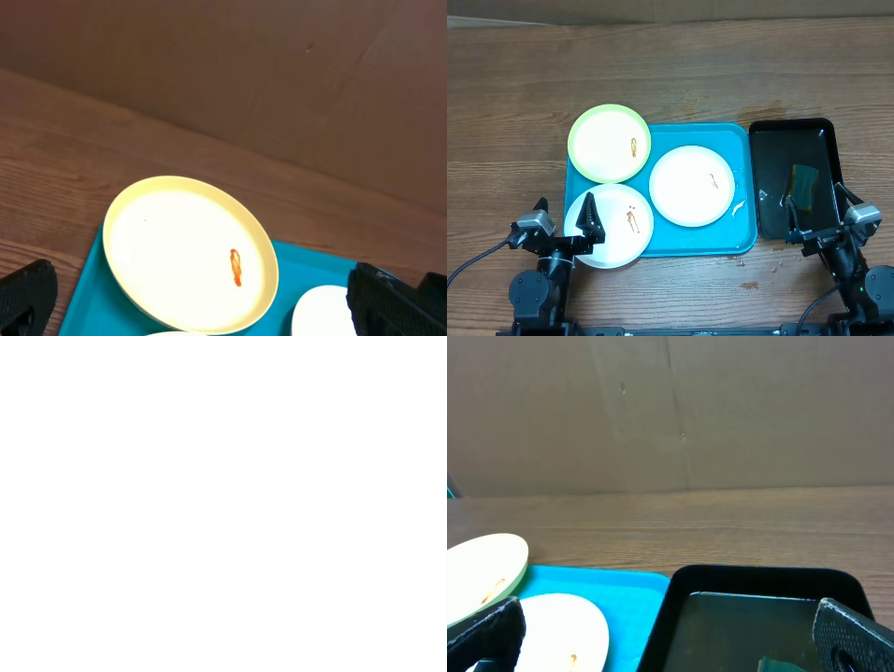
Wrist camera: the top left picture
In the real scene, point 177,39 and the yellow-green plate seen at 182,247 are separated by 38 centimetres, point to point.
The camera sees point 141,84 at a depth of 56 centimetres.
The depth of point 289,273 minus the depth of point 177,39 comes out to -16 centimetres.
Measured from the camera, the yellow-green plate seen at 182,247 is 32 centimetres away.
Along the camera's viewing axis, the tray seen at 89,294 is 24 centimetres out.
